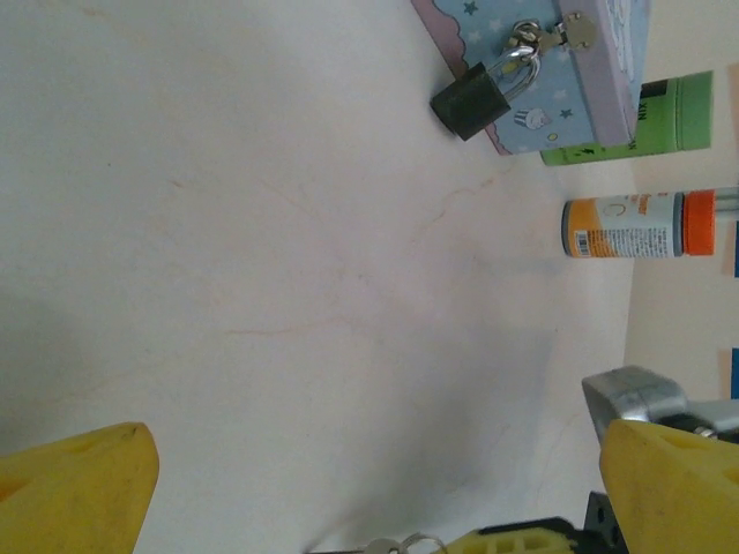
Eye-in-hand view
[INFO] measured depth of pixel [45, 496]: 6 centimetres
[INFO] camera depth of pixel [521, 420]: 34 centimetres
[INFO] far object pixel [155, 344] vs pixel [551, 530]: pixel [551, 530]
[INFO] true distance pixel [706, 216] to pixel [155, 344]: 38 centimetres
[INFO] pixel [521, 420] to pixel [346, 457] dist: 20 centimetres
